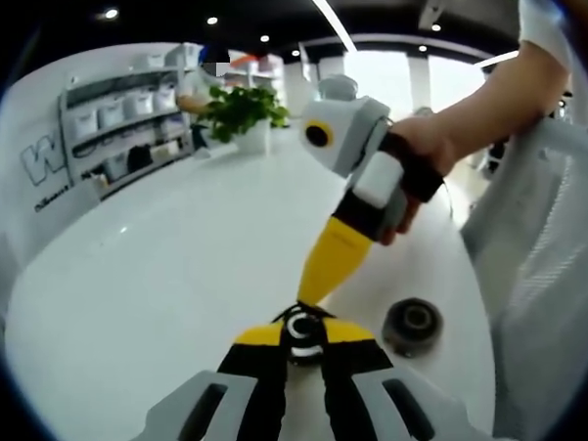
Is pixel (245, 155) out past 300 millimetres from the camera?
yep
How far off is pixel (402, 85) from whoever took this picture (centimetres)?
approximately 362 centimetres
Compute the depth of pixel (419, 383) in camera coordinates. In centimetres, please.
approximately 4 centimetres
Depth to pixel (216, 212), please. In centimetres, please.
approximately 34 centimetres
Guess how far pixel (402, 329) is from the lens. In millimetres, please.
approximately 104 millimetres
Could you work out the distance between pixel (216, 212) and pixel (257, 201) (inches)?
approximately 3 inches
